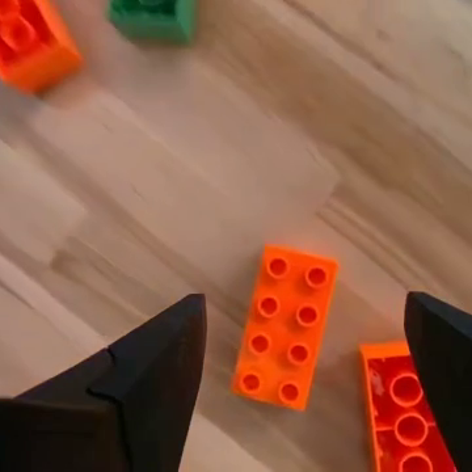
[request] Planning a pinch grasp on the block at 286,327: how wide is it, in cm?
[reply] 3.2cm
[request] Next: overall length of the block at 286,327. Answer in cm.
[reply] 6.4cm
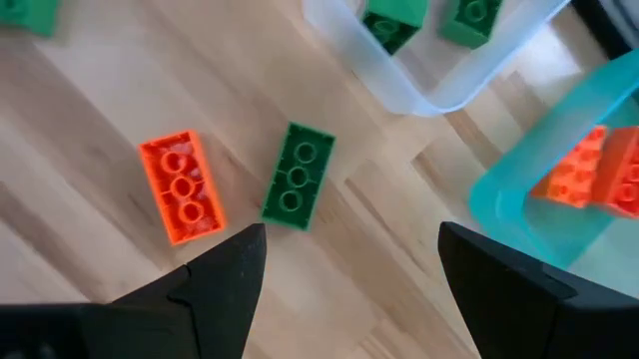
[request] Planning a pinch grasp on the red block at 182,186: how wide is it, in cm?
[reply] 3.5cm
[request] Next: overall length of the dark green block at 298,174. Answer in cm.
[reply] 6.4cm
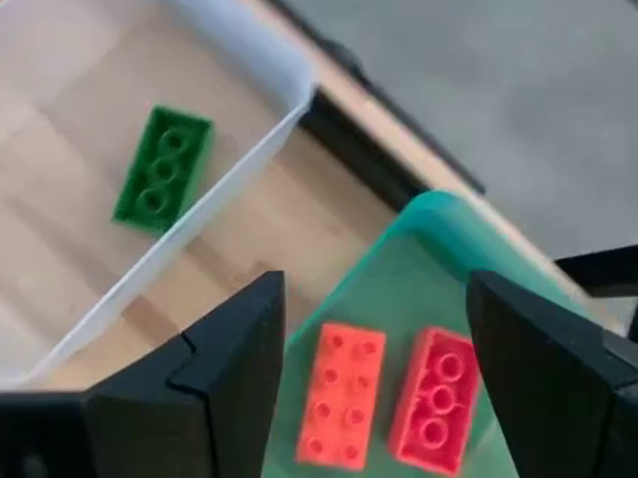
[request] Planning a pinch grasp on the green block at 162,166: how wide is it, in cm?
[reply] 3.5cm
[request] Next: overall length of the green block at 162,166. Answer in cm.
[reply] 6.4cm
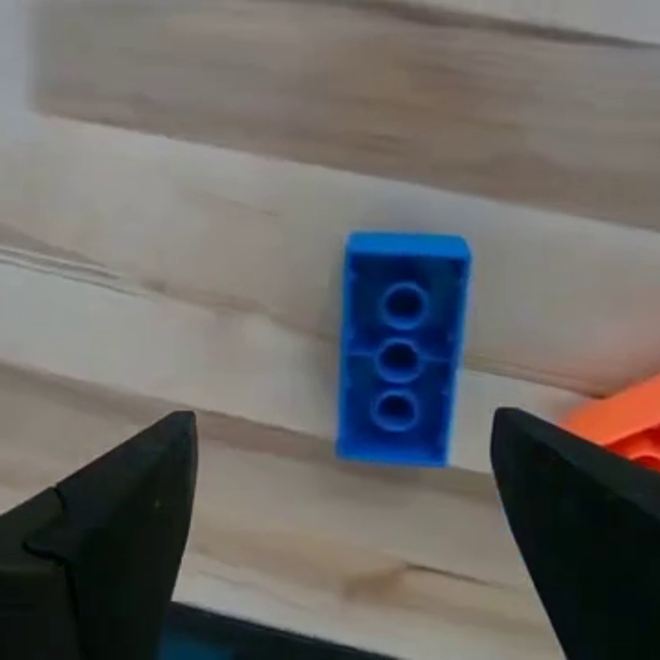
[request] Planning a pinch grasp on the blue brick at 400,373: how wide is it, in cm?
[reply] 3.2cm
[request] Next: overall length of the blue brick at 400,373. Answer in cm.
[reply] 6.7cm
